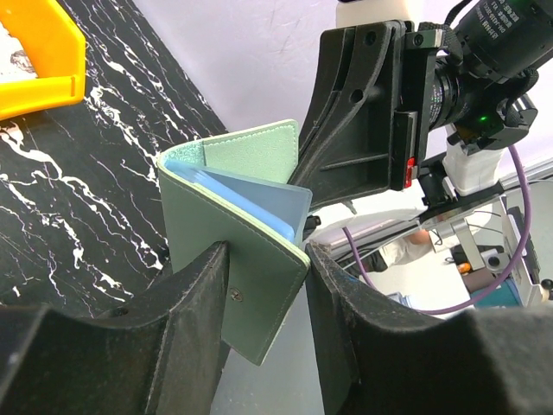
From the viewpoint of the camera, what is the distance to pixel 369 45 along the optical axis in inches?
7.51

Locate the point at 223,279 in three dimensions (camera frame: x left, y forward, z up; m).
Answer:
(0.017, 0.126, -0.026)

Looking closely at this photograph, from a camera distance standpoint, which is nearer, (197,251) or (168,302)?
(168,302)

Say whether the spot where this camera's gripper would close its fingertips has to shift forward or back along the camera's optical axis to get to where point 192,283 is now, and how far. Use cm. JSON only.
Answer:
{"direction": "back", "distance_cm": 5.5}

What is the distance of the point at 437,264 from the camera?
288.8cm

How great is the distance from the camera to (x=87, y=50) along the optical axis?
0.45 m

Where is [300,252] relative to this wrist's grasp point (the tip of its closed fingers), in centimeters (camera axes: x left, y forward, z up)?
(-1.3, -2.5, 0.3)

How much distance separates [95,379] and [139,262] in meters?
0.36

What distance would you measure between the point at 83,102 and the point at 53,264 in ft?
0.69

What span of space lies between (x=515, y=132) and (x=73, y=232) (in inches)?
16.24

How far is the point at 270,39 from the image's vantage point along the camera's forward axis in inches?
24.12

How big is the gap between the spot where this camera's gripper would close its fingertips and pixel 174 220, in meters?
0.04

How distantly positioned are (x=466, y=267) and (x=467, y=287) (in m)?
0.18

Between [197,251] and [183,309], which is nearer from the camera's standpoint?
[183,309]

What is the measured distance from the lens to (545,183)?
612 millimetres

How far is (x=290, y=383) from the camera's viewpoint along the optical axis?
0.52 metres

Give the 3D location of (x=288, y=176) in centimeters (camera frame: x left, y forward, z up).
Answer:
(-1.0, 19.5, 1.9)

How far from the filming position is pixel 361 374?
2.38 inches

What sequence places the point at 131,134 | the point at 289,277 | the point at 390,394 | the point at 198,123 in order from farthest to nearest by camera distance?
the point at 198,123, the point at 131,134, the point at 289,277, the point at 390,394

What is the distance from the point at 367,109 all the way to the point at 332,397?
0.17 m

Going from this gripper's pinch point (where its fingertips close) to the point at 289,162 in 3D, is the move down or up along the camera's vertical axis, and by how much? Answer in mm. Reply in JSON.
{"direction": "up", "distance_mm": 45}

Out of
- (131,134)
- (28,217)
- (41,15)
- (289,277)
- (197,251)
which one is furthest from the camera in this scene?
(131,134)

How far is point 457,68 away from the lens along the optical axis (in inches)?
9.56

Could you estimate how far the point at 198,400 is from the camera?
86 mm

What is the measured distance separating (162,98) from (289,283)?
0.51 m

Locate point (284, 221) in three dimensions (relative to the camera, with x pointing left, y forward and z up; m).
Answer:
(-0.006, 0.146, -0.005)

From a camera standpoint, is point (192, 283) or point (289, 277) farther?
point (289, 277)
